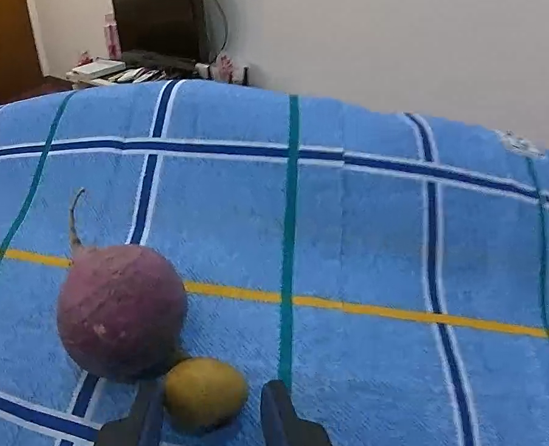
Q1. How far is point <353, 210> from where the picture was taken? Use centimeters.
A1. 18.9 centimeters

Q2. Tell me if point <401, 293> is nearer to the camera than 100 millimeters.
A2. no

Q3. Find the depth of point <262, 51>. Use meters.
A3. 1.426 meters

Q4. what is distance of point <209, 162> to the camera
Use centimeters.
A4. 19.9 centimeters

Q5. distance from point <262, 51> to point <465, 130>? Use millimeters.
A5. 1388 millimeters

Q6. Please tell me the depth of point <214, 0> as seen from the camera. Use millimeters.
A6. 1426 millimeters

